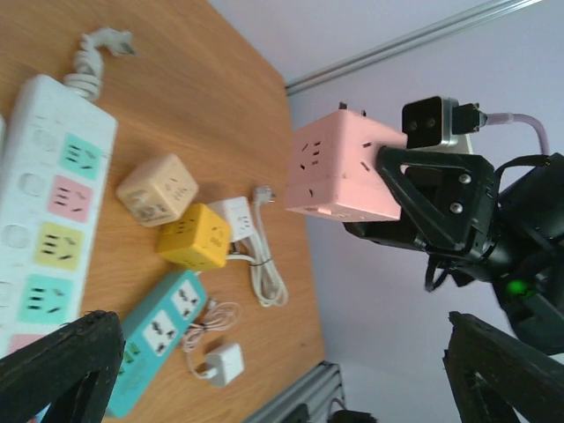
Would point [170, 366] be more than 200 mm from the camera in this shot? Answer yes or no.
Yes.

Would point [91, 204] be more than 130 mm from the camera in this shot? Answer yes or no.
Yes.

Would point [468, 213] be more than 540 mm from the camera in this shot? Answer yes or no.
No.

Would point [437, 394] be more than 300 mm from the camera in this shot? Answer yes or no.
Yes.

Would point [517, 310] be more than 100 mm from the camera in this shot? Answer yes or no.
Yes.

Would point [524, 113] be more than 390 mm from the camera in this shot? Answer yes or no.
Yes.

